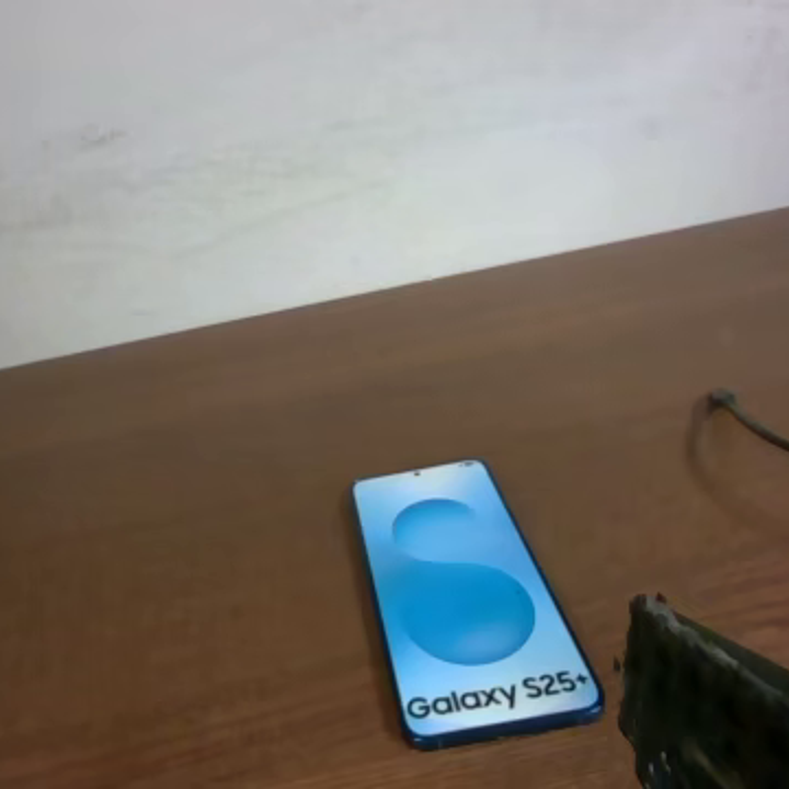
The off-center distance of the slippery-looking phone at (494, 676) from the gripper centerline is 8 cm right.
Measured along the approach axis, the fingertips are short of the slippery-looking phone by 13 cm.
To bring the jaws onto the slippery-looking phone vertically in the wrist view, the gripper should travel 15 cm down.
